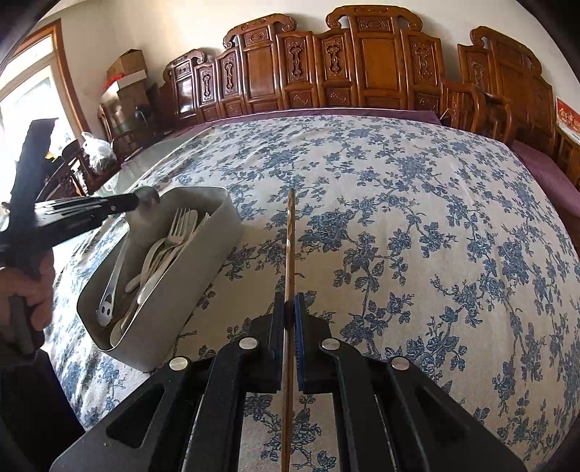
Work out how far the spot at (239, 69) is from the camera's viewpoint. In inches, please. 43.0 in
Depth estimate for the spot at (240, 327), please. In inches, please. 7.0 in
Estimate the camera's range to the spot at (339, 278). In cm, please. 19.4 cm
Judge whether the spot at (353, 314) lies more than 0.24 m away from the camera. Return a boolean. false
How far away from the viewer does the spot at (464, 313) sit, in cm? 14.1 cm
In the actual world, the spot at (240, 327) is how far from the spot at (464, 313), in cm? 19.6 cm
